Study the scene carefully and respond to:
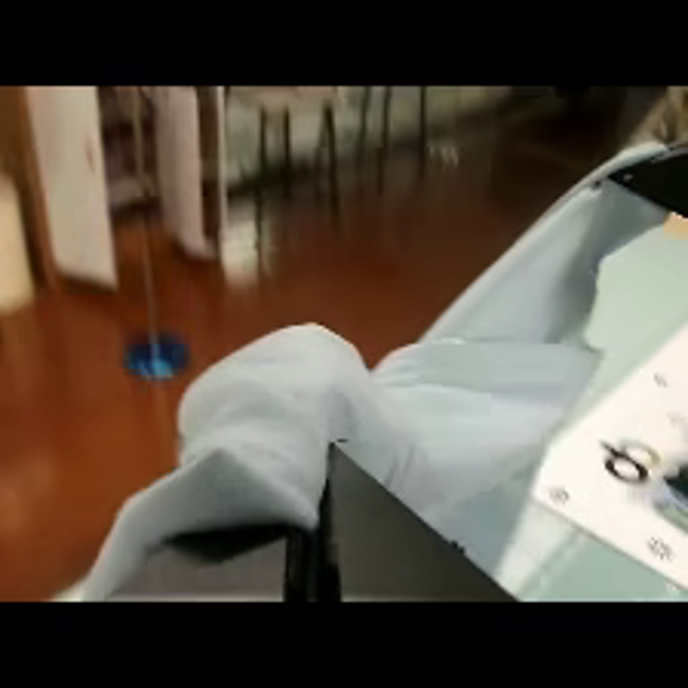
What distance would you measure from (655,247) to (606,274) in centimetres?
25.8

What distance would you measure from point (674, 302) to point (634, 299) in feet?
0.285

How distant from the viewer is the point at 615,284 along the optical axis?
1666 mm

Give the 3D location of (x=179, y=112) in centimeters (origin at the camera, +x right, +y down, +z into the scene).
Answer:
(-48.7, -84.3, 254.8)

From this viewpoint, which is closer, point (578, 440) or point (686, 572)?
point (686, 572)

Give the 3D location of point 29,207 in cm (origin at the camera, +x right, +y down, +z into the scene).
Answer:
(-90.7, -46.3, 229.4)

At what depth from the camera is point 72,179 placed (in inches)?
89.82

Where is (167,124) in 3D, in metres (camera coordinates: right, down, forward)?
(-0.535, -0.809, 2.574)

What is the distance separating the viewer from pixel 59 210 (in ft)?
7.706

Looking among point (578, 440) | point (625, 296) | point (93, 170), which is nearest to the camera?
point (578, 440)

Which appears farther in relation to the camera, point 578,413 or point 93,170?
point 93,170

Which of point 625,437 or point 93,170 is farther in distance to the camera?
point 93,170

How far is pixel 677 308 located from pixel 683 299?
0.056m

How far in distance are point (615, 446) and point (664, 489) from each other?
0.103 meters

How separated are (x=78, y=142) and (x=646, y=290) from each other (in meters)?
1.633

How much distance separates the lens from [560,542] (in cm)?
98.9

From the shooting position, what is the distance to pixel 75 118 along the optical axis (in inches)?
85.04

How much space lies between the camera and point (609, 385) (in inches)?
51.80

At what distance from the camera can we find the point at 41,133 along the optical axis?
219.1 centimetres

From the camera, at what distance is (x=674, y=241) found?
190.6cm

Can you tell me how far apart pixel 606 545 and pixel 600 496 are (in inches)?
3.87

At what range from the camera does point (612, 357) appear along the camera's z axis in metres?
1.394

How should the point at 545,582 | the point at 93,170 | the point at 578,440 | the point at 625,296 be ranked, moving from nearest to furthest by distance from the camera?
the point at 545,582
the point at 578,440
the point at 625,296
the point at 93,170
